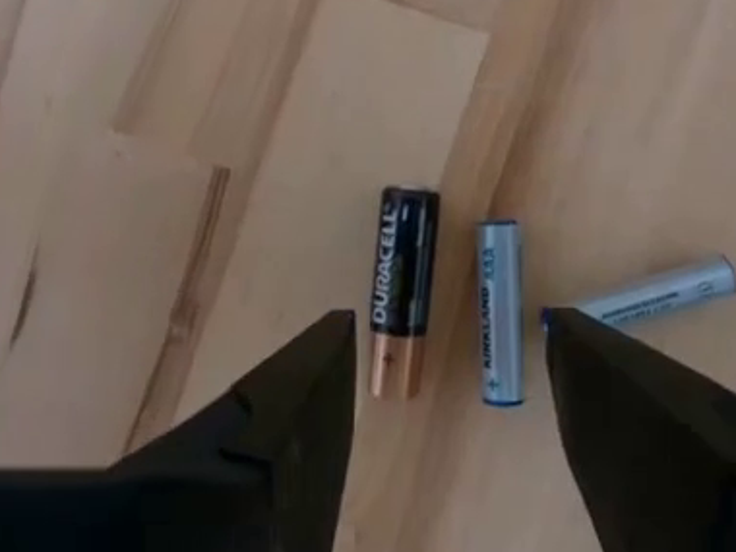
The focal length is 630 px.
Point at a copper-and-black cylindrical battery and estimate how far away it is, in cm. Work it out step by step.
Location: (409, 215)
Edge pixels: (392, 395), (411, 188)
Span in the image = √((411 − 392)² + (395 − 188)²) = 208 px
Physical span ≈ 4.7 cm
Depth = focal length × physical span / span in the image = 630 × 4.7 / 208 = 14.2 cm
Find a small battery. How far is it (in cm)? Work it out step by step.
Location: (498, 241)
Edge pixels: (499, 221), (502, 405)
Span in the image = √((502 − 499)² + (405 − 221)²) = 184 px
Physical span ≈ 4.2 cm
Depth = focal length × physical span / span in the image = 630 × 4.2 / 184 = 14.4 cm
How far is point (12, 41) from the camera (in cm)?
15.5
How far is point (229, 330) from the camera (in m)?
0.155
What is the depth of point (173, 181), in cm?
15.4
